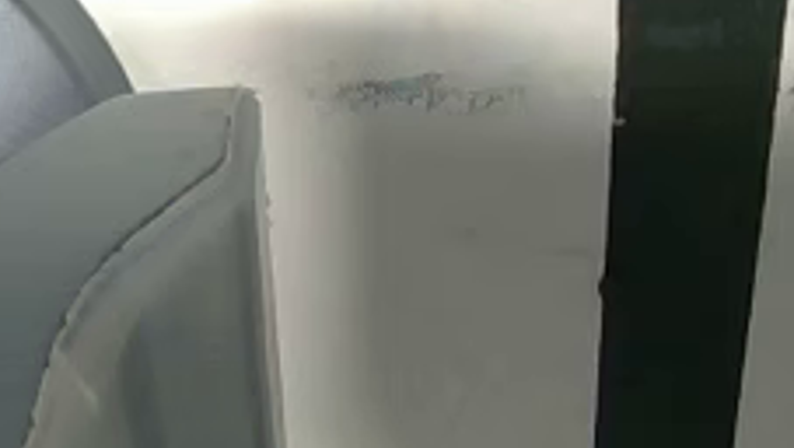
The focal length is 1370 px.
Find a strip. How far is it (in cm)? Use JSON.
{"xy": [704, 92], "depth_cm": 17.5}
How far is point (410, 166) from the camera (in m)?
0.191
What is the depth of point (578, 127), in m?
0.182
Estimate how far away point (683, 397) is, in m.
0.199
